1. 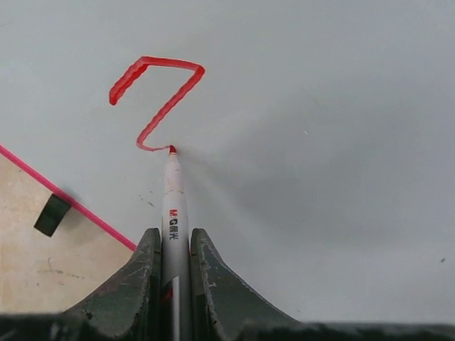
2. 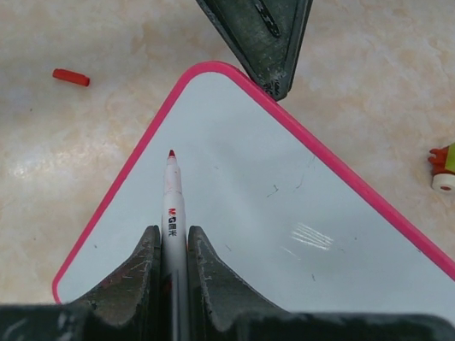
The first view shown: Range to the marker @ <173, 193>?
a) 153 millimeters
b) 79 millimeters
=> a
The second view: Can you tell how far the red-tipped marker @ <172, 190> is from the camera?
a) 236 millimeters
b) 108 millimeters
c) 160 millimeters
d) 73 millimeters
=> c
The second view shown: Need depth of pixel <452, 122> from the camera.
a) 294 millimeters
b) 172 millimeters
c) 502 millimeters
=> c
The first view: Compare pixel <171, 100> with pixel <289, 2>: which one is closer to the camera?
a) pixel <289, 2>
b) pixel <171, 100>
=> a
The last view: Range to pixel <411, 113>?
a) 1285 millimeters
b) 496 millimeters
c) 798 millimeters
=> b
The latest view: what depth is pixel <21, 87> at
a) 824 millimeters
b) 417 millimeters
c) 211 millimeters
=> b
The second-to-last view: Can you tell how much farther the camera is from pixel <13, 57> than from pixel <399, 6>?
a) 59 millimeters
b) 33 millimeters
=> a
